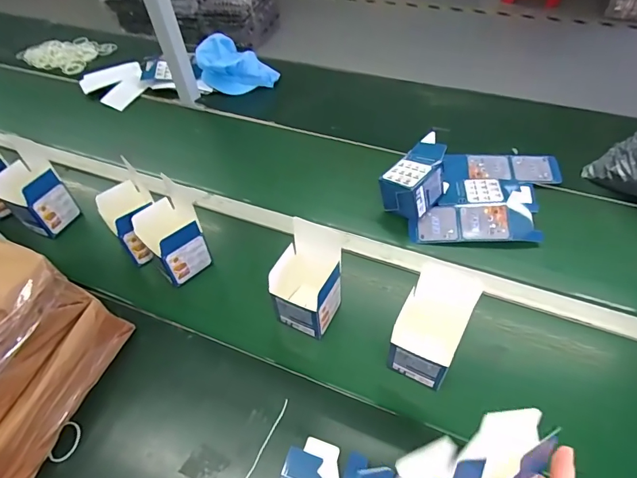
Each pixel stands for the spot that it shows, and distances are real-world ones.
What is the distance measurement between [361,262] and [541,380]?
32.8 cm

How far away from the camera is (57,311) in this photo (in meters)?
0.554

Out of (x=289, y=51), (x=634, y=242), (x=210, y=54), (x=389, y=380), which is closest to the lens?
(x=389, y=380)

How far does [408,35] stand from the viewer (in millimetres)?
2525

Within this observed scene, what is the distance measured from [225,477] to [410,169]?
0.575m

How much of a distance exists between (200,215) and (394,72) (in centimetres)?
219.3

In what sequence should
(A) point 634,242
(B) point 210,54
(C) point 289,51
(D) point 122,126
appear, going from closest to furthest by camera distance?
(A) point 634,242, (B) point 210,54, (D) point 122,126, (C) point 289,51

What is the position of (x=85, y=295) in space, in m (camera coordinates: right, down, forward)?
(-0.335, 0.082, 0.600)

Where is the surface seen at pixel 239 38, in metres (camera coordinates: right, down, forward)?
(-0.415, -1.055, 2.184)

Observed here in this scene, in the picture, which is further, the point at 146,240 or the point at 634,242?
the point at 634,242

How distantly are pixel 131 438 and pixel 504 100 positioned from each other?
1012 millimetres

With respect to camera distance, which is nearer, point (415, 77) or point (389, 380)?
point (389, 380)

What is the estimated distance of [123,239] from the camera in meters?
0.718

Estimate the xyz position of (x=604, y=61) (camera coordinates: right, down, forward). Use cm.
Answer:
(157.1, -97.4, 228.5)

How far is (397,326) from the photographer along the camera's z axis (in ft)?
1.853

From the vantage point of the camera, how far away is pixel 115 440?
2.039 feet

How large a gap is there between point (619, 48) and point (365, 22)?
1.385 m

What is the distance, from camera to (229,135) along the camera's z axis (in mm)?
1367

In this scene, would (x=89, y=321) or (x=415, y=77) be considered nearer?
(x=89, y=321)

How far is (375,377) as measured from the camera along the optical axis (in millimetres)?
709

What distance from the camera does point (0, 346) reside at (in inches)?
19.35

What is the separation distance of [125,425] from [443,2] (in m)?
2.661

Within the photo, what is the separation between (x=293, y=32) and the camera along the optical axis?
244.6 cm
